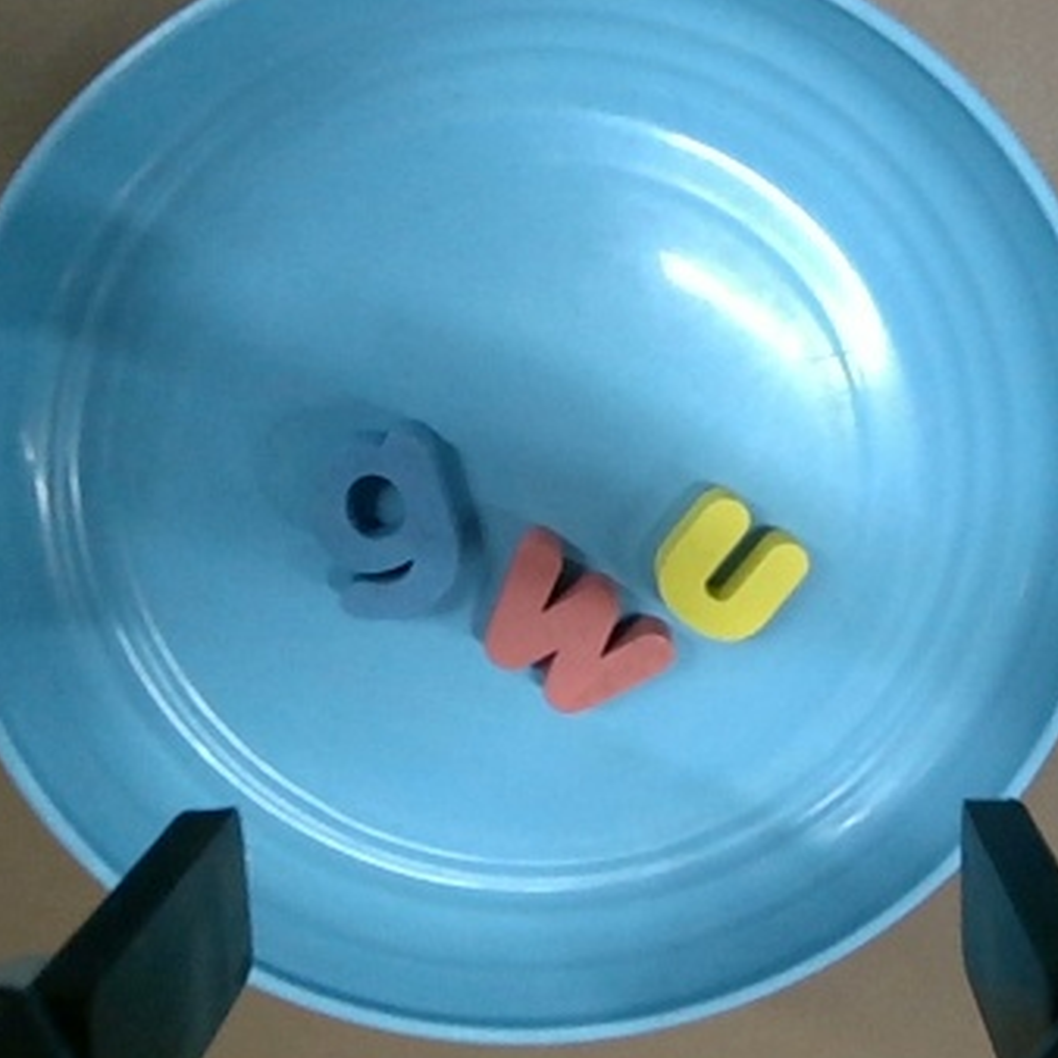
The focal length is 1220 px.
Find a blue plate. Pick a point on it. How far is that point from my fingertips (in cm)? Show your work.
Where the fingertips would meet: at (606, 818), depth ≈ 16.4 cm
Blue plate: at (593, 192), depth ≈ 20.9 cm
Ahead = object depth - fingertip depth = 20.9 - 16.4 = 4.5 cm
Right of the fingertips ≈ -0.5 cm
Down from the fingertips ≈ -9.2 cm
Total distance = sqrt(ahead^2 + right^2 + down^2) = sqrt(4.5^2 + (-0.5)^2 + (-9.2)^2) = 10.3 cm
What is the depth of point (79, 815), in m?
0.203
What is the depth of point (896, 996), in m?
0.254
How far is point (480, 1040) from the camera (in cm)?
21.6
